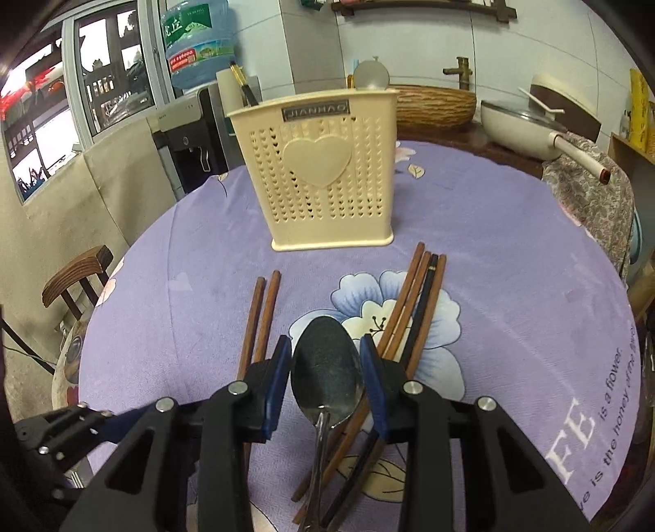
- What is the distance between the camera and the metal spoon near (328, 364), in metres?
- 0.108 m.
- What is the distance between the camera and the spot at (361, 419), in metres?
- 0.136 m.
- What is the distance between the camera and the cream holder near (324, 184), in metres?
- 0.210 m.
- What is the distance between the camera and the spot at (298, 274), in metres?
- 0.239 m.
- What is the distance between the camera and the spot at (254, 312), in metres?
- 0.206 m.
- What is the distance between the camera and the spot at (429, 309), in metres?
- 0.186 m.
